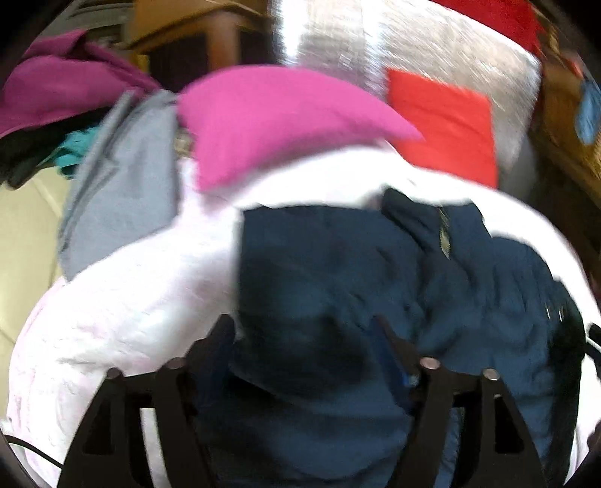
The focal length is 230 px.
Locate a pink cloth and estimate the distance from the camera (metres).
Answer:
(271,116), 0.255 metres

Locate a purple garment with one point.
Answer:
(56,83)

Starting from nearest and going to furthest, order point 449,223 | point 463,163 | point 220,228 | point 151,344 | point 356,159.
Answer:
point 151,344, point 449,223, point 220,228, point 356,159, point 463,163

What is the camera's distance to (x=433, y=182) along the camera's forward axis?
43.2cm

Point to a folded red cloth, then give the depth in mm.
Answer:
[443, 124], 504 mm

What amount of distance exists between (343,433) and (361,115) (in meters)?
0.387

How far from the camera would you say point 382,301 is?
6.97 inches

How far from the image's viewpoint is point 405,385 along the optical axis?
2.56 inches

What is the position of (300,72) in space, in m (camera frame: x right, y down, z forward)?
(0.000, -0.319, 0.304)

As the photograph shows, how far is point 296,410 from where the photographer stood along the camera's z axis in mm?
141

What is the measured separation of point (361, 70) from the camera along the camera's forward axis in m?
0.567

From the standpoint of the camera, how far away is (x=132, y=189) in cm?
30.1

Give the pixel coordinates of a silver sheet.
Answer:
(338, 41)

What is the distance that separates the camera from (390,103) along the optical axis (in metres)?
0.563

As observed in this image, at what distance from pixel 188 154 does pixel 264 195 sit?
0.176 m

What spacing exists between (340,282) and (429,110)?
26.39 inches

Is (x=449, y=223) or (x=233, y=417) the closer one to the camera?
(x=233, y=417)

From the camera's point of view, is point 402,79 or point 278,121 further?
point 402,79

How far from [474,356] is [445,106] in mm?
743

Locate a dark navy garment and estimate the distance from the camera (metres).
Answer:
(338, 270), 0.202 metres

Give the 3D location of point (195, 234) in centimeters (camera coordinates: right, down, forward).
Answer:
(-15.7, -3.5, 31.9)

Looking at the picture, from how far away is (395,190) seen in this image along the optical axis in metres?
0.309
